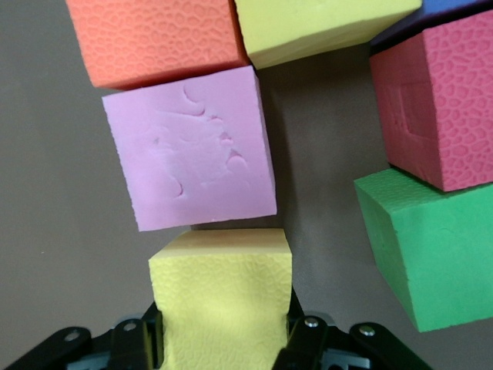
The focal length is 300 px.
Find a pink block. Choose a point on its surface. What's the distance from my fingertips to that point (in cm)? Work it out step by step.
Where the fingertips would meet: pixel (228, 295), depth ~ 16.4 cm
Pink block: pixel (434, 79), depth ~ 10.4 cm
Forward = object depth - fingertip depth = 10.4 - 16.4 = -6.0 cm
Right of the fingertips ~ 7.7 cm
Down from the fingertips ~ -9.8 cm
Straight-line distance = sqrt(forward**2 + right**2 + down**2) = sqrt((-6.0)**2 + 7.7**2 + (-9.8)**2) = 13.8 cm
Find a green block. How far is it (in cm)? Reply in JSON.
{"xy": [430, 234], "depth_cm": 12.2}
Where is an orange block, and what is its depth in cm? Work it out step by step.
Position in the image: (135, 42)
Edges: (79, 44), (243, 44)
Span in the image = 243 - 79 = 164 px
True span ~ 6.3 cm
Depth = focal length * true span / span in the image = 300 * 6.3 / 164 = 11.5 cm
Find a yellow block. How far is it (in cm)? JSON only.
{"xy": [221, 281], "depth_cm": 12.1}
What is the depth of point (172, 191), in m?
0.128
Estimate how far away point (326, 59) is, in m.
0.163
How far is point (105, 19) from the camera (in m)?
0.110
